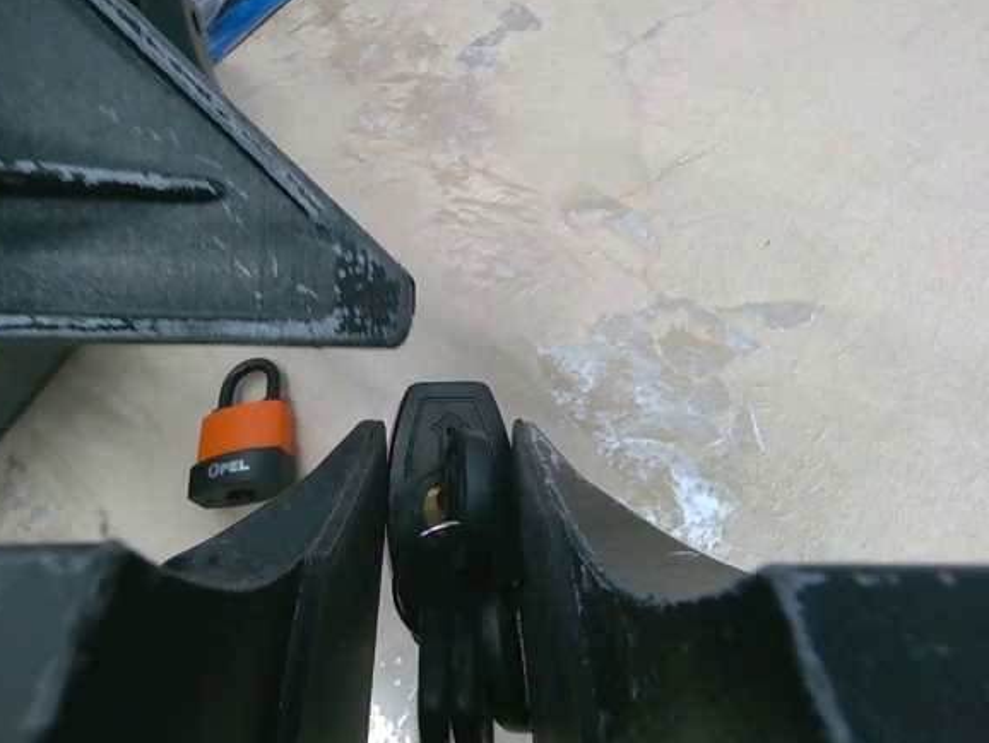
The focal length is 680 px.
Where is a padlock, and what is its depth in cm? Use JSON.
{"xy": [245, 464], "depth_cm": 29.0}
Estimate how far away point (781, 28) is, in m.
0.350
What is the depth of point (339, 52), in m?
0.437
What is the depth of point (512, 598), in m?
0.123
